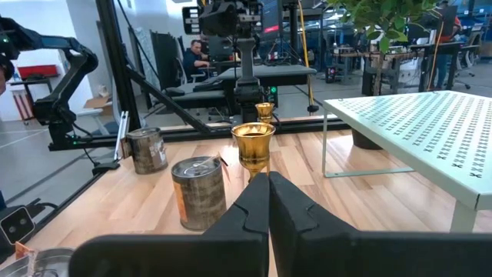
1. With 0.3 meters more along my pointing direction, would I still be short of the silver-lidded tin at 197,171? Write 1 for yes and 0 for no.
0
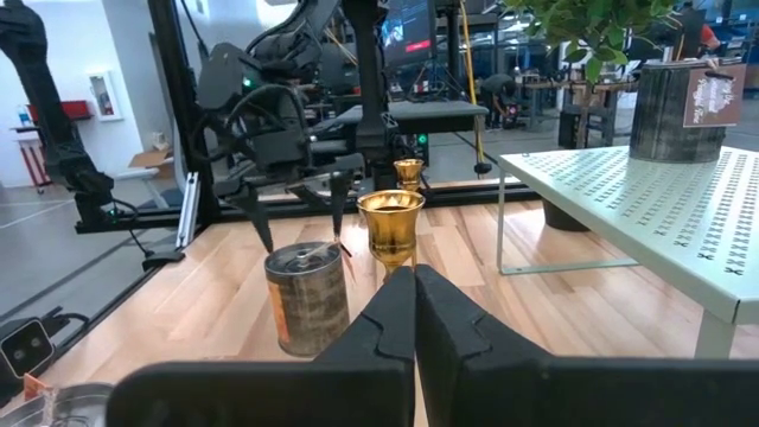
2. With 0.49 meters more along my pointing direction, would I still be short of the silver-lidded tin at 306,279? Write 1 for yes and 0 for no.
0
